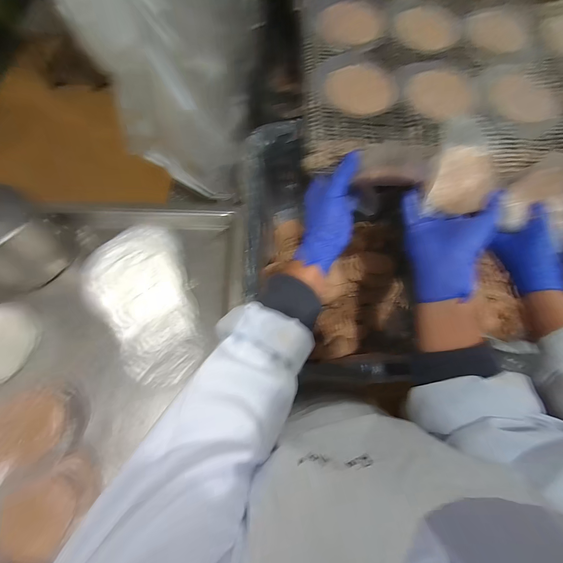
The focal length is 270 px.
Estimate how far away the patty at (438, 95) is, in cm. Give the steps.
Edge pixels: (404, 95), (473, 95)
True size ≈ 9.4 cm
Size in the image = 473 - 404 = 69 px
Distance from the camera = focal length * true size / size in the image = 270 * 9.4 / 69 = 36.8 cm
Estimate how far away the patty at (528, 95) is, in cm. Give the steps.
Edge pixels: (491, 82), (557, 117)
True size ≈ 10.5 cm
Size in the image = sqrt((557 - 491)^2 + (117 - 82)^2) = 75 px
Distance from the camera = focal length * true size / size in the image = 270 * 10.5 / 75 = 37.8 cm
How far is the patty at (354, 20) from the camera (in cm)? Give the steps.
Edge pixels: (315, 23), (384, 23)
True size ≈ 10.5 cm
Size in the image = 384 - 315 = 69 px
Distance from the camera = focal length * true size / size in the image = 270 * 10.5 / 69 = 41.1 cm
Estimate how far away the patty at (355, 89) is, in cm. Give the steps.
Edge pixels: (322, 89), (397, 90)
True size ≈ 10.3 cm
Size in the image = sqrt((397 - 322)^2 + (90 - 89)^2) = 75 px
Distance from the camera = focal length * true size / size in the image = 270 * 10.3 / 75 = 37.1 cm
